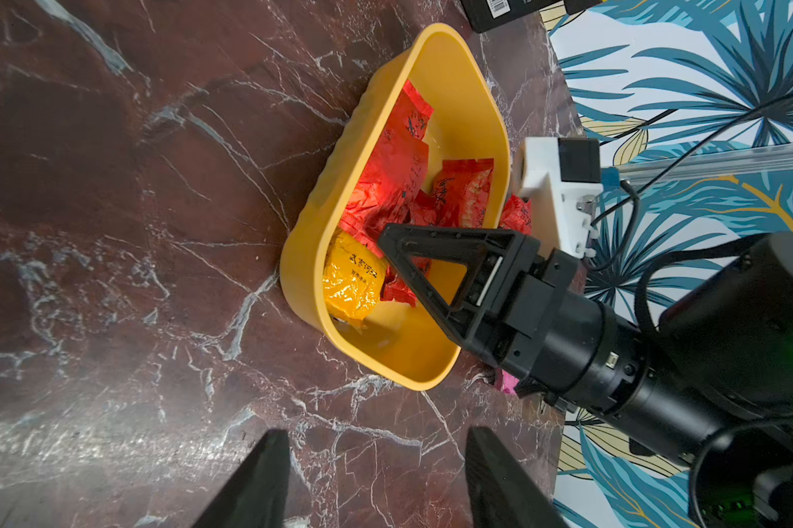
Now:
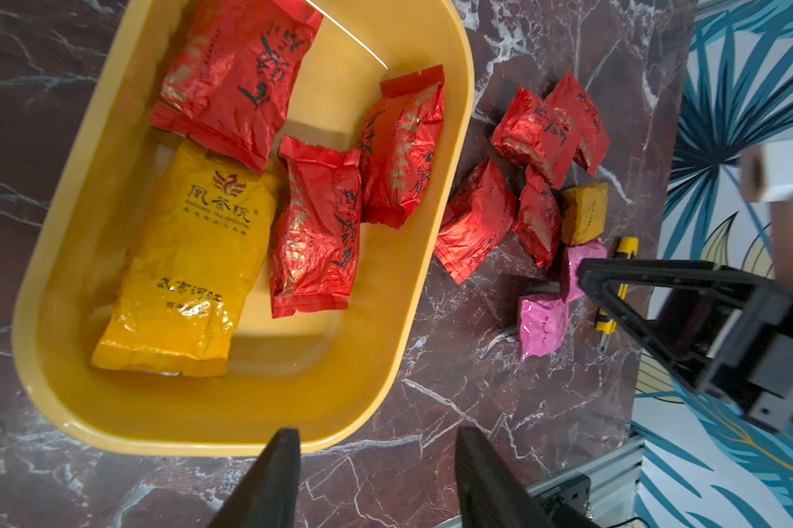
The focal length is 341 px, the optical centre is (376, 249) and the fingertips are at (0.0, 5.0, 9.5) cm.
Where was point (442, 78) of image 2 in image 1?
[492, 166]
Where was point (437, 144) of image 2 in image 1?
[485, 206]
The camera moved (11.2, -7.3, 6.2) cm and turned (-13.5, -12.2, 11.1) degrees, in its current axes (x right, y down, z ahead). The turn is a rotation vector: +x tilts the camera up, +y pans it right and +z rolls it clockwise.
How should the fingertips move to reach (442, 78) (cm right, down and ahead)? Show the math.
In image 1: (492, 166)
Lens distortion: small
With the camera's turn undone = (492, 166) rotated by (13.5, 12.2, -11.1) degrees = (567, 25)
Parallax in x = 567 - 442 = 125 px
Pixels from centre = 567 - 376 = 191 px
Depth = (focal length * move right - pixels from centre * move ahead) / parallax = (341 * 11.2 - 191 * 6.2) / 125 = (3819.2 - 1184.2) / 125 = 2635 / 125 = 21.1 cm
Right of the camera ≈ 4.1 cm
Down from the camera ≈ -10.0 cm
Offset = (right, down, depth) - fingertips = (4.1, -10.0, 21.1) - (0.0, 5.0, 9.5) = (4.1, -15.0, 11.6) cm
Would closing now pinch that exact spot? no
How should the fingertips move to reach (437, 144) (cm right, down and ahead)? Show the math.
In image 1: (485, 206)
Lens distortion: small
With the camera's turn undone = (485, 206) rotated by (13.5, 12.2, -11.1) degrees = (563, 79)
Parallax in x = 563 - 437 = 126 px
Pixels from centre = 563 - 376 = 187 px
Depth = (focal length * move right - pixels from centre * move ahead) / parallax = (341 * 11.2 - 187 * 6.2) / 126 = (3819.2 - 1159.4) / 126 = 2659.8 / 126 = 21.1 cm
Right of the camera ≈ 3.8 cm
Down from the camera ≈ -6.1 cm
Offset = (right, down, depth) - fingertips = (3.8, -6.1, 21.1) - (0.0, 5.0, 9.5) = (3.8, -11.1, 11.6) cm
Would closing now pinch that exact spot? no
